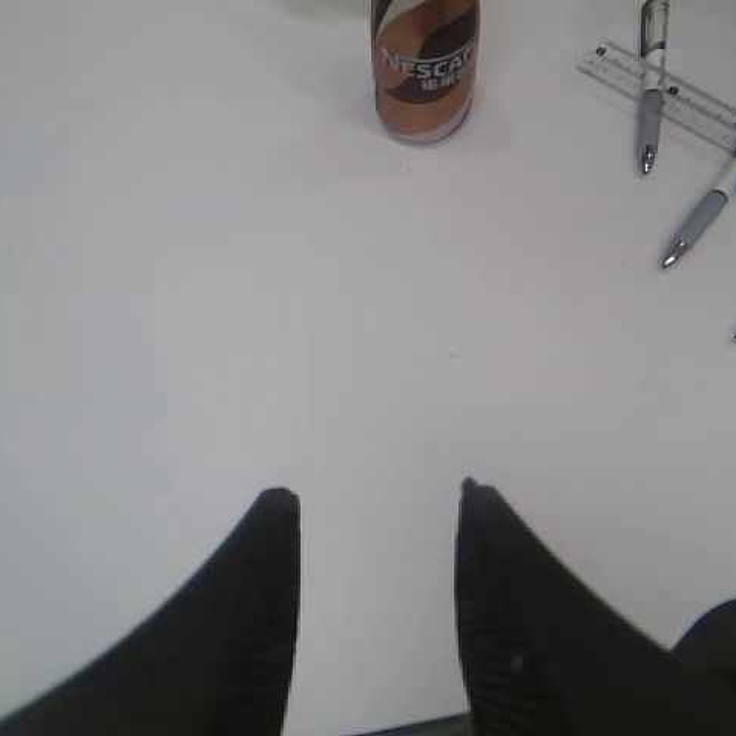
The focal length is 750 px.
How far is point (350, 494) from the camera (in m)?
0.373
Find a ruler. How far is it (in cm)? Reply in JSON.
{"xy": [716, 108], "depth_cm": 45.2}
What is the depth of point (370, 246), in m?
0.429
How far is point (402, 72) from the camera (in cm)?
40.1
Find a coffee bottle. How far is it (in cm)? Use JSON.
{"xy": [425, 71], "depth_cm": 39.6}
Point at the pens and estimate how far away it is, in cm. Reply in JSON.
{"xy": [729, 178], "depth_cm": 42.4}
